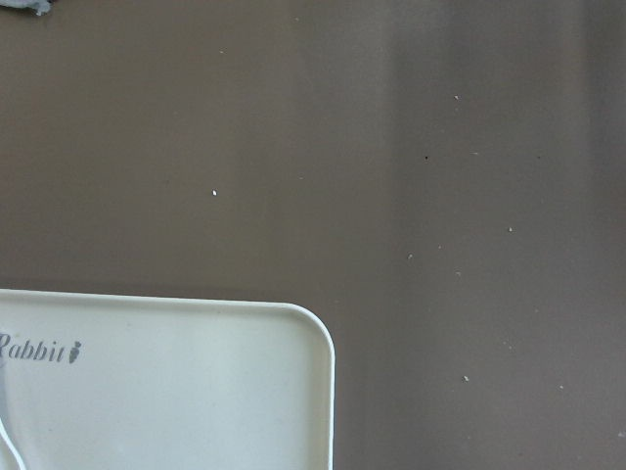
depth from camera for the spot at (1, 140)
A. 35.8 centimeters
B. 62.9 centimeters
A. 35.8 centimeters

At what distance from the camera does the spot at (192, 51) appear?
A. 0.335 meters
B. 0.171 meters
A. 0.335 meters

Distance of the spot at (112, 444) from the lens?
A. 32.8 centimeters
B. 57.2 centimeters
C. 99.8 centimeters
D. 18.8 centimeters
A. 32.8 centimeters

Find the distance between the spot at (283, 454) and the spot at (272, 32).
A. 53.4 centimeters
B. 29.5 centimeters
B. 29.5 centimeters

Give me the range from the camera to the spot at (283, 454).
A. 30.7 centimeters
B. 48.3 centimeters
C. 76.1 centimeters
A. 30.7 centimeters

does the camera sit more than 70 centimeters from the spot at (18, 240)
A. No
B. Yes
A. No

